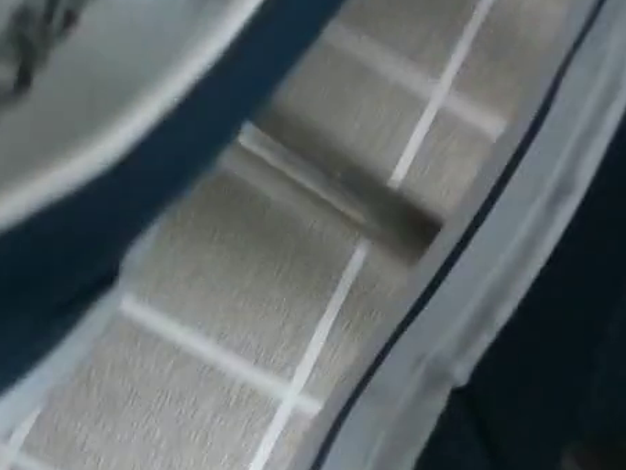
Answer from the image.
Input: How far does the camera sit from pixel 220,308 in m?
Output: 0.292 metres
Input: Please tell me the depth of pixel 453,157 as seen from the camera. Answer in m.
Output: 0.317 metres
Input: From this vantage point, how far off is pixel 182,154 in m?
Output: 0.155 metres
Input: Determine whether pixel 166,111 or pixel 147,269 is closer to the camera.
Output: Pixel 166,111
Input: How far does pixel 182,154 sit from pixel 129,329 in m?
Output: 0.136 metres
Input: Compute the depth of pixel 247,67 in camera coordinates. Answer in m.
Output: 0.160 metres
